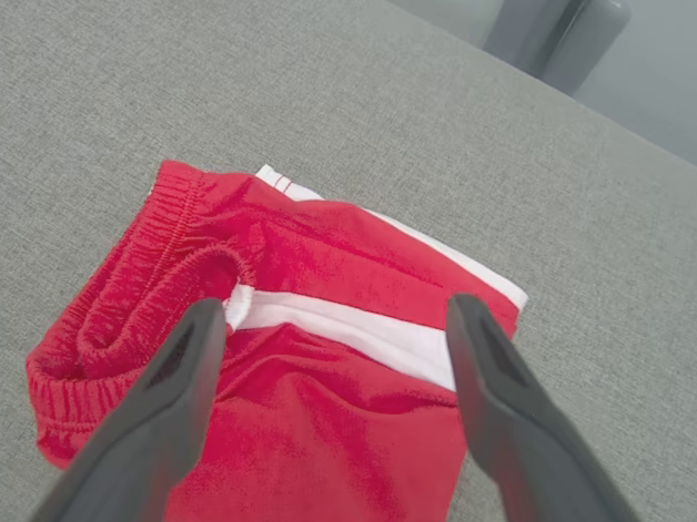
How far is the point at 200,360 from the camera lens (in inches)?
3.63

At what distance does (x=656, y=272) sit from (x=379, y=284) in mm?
152

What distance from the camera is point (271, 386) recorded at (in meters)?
0.196

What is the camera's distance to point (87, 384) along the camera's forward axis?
0.559 ft

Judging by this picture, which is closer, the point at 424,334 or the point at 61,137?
the point at 424,334

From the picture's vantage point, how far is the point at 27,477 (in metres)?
0.208

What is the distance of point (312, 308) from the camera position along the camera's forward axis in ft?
0.688

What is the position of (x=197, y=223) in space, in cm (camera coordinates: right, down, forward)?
(-5.9, -1.5, 21.1)

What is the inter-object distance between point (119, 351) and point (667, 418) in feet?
0.766

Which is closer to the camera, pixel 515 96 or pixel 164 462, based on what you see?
pixel 164 462

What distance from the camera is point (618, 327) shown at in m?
0.260

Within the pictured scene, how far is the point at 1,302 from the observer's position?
229 millimetres

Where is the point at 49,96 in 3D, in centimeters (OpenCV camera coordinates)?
(-14.8, -8.1, 26.6)

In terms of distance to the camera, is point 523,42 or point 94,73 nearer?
point 94,73

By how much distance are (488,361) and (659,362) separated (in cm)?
20.7

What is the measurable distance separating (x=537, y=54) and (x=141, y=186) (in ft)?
1.554

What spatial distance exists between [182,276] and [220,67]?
134 mm

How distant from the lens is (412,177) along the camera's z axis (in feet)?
0.896

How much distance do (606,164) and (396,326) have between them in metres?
0.165

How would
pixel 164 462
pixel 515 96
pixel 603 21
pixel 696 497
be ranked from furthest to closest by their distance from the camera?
pixel 603 21
pixel 515 96
pixel 696 497
pixel 164 462

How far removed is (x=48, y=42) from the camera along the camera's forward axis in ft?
0.913

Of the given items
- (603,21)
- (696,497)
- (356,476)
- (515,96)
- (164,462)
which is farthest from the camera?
(603,21)

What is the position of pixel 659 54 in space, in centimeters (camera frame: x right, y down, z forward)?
(29.6, -19.7, 52.8)
